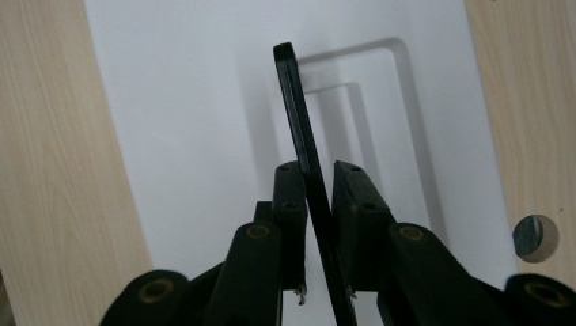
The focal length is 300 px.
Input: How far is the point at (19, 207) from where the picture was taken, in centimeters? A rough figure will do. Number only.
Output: 27
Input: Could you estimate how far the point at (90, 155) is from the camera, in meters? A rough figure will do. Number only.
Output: 0.27
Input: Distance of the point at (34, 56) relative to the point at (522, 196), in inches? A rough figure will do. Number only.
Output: 19
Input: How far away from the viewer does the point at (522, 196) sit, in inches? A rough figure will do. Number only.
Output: 12
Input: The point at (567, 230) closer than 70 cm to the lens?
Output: yes
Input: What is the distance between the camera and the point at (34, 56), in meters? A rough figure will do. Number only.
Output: 0.26
